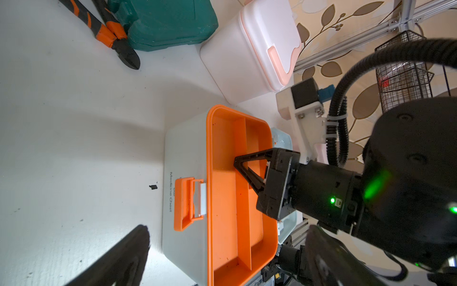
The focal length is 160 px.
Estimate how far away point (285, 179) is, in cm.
17.0
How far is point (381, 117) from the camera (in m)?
0.109
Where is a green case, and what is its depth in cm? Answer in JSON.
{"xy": [161, 24], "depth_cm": 24.2}
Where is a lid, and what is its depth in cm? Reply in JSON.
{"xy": [267, 19], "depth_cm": 28.0}
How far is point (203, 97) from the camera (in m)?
0.359
